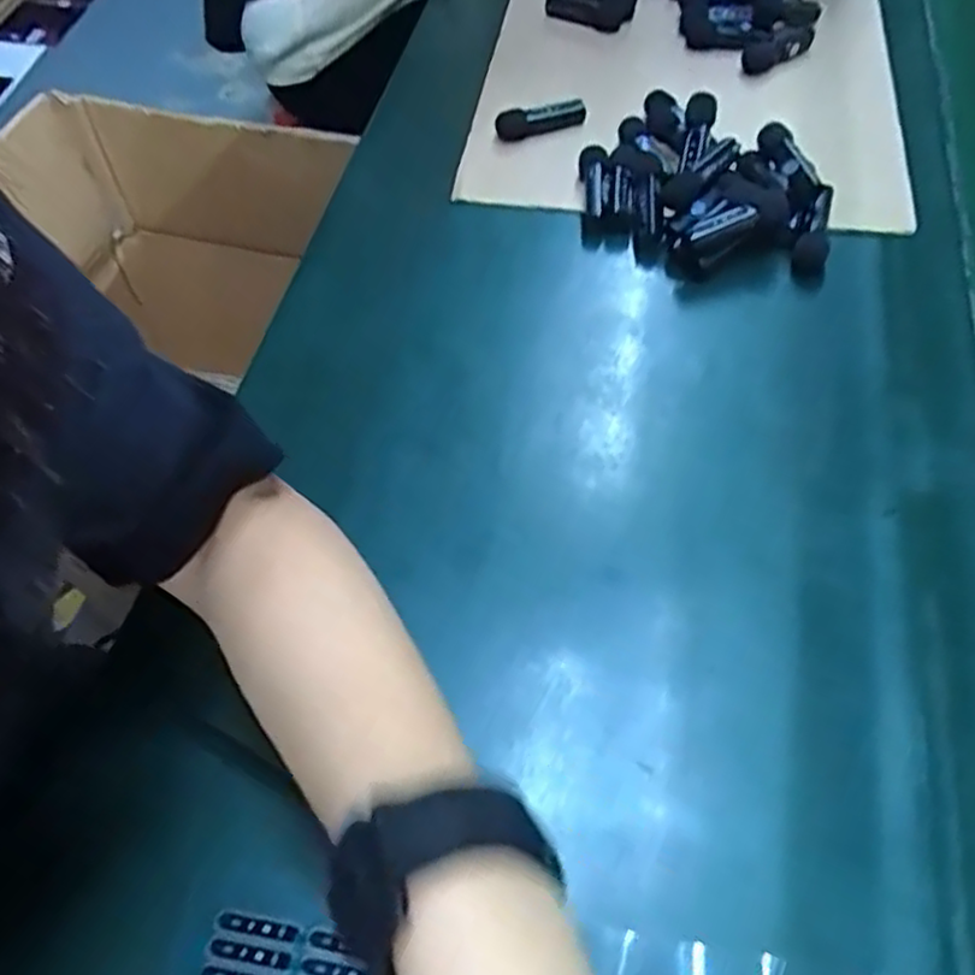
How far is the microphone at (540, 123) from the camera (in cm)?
54.9
